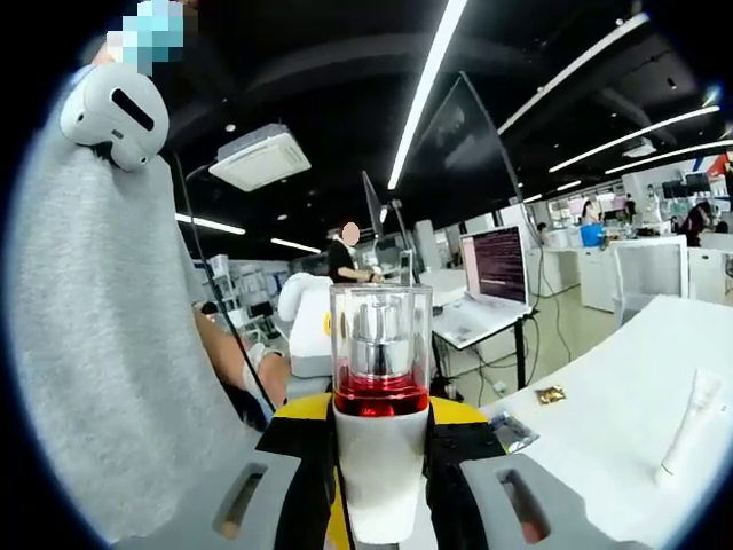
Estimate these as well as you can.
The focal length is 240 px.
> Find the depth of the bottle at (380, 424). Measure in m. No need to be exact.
0.08 m.
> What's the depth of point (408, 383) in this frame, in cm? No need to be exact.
It's roughly 8 cm from the lens.
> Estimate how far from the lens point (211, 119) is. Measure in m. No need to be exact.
The depth is 1.44 m.
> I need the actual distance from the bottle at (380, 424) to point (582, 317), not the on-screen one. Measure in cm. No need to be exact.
roughly 302 cm
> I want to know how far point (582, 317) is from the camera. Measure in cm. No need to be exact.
I'd say 204 cm.
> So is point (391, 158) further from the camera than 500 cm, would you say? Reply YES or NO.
NO
